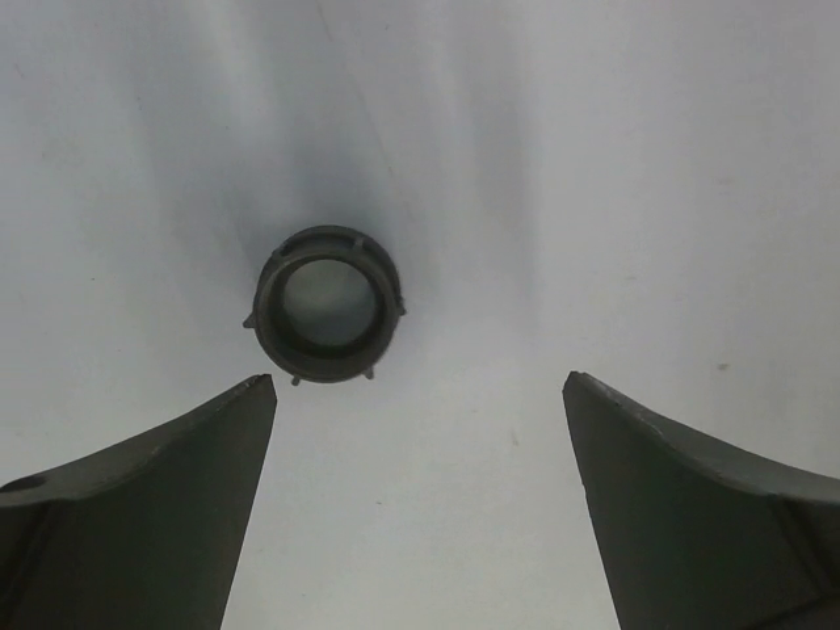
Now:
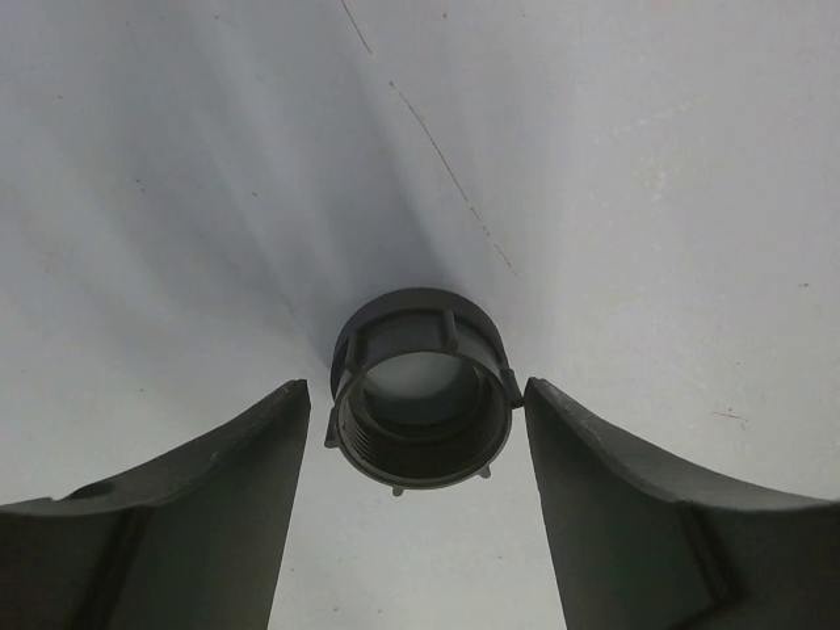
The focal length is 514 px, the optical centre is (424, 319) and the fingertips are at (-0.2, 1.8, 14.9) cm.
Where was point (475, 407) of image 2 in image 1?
[370, 326]
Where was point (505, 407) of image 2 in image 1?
[392, 314]
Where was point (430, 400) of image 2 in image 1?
[336, 321]
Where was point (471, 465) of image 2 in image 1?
[359, 367]
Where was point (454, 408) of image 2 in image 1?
[355, 329]
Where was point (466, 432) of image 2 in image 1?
[361, 349]
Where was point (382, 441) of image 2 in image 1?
[290, 341]
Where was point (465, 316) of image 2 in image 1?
[372, 249]
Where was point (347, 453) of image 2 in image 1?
[259, 335]
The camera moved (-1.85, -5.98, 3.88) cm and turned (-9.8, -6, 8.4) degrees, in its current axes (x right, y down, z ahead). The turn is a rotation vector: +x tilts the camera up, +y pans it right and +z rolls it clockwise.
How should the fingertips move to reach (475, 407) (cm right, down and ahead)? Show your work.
Same point in image 1: (370, 326)
Lens distortion: small
Corrected for the turn = (370, 326) rotated by (9.8, 6, -8.4) degrees = (419, 242)
Disparity in y = 242 - 407 = -165 px
Pixels from centre = 242 - 319 = -77 px
Depth = (focal length * move down - pixels from centre * move ahead) / disparity = (514 * (-5.98) - (-77) * 3.88) / (-165) = (-3073.72 - (-298.76)) / (-165) = -2774.96 / (-165) = 16.8 cm
Right of the camera = (x - centre x) * depth / focal length = (475 - 424) * 16.8 / 514 = 1.7 cm
Down from the camera = (y - centre y) * depth / focal length = (407 - 319) * 16.8 / 514 = 2.9 cm
Offset = (right, down, depth) - fingertips = (1.7, 2.9, 16.8) - (-0.2, 1.8, 14.9) = (1.9, 1.1, 1.9) cm
Between the fingers? no
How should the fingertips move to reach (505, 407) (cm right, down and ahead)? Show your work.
Same point in image 1: (392, 314)
Lens distortion: small
Corrected for the turn = (392, 314) rotated by (9.8, 6, -8.4) degrees = (439, 226)
Disparity in y = 226 - 407 = -181 px
Pixels from centre = 226 - 319 = -93 px
Depth = (focal length * move down - pixels from centre * move ahead) / disparity = (514 * (-5.98) - (-93) * 3.88) / (-181) = (-3073.72 - (-360.84)) / (-181) = -2712.88 / (-181) = 15.0 cm
Right of the camera = (x - centre x) * depth / focal length = (505 - 424) * 15.0 / 514 = 2.4 cm
Down from the camera = (y - centre y) * depth / focal length = (407 - 319) * 15.0 / 514 = 2.6 cm
Offset = (right, down, depth) - fingertips = (2.4, 2.6, 15.0) - (-0.2, 1.8, 14.9) = (2.6, 0.8, 0.1) cm
Between the fingers? maybe
